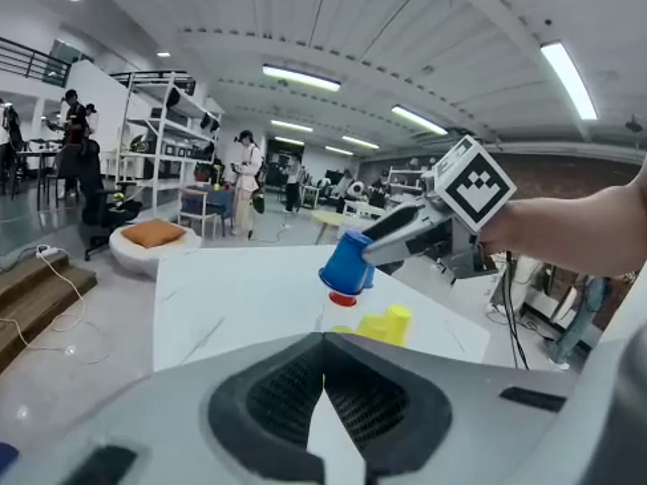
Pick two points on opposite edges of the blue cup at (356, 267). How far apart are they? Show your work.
Actual span ≈ 6.3 cm
Opposite edges: (334, 252), (370, 276)
Span in pixels = sqrt((370 - 334)^2 + (276 - 252)^2) = 43 px
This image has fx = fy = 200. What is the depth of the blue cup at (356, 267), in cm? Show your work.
Depth = focal length * actual span / span in pixels = 200 * 6.3 / 43 = 29.3 cm
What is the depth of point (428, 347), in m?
0.37
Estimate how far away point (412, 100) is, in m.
2.74
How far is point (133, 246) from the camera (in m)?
1.33
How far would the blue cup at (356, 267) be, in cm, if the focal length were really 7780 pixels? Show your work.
Depth = focal length * actual span / span in pixels = 7780 * 6.3 / 43 = 1139.9 cm
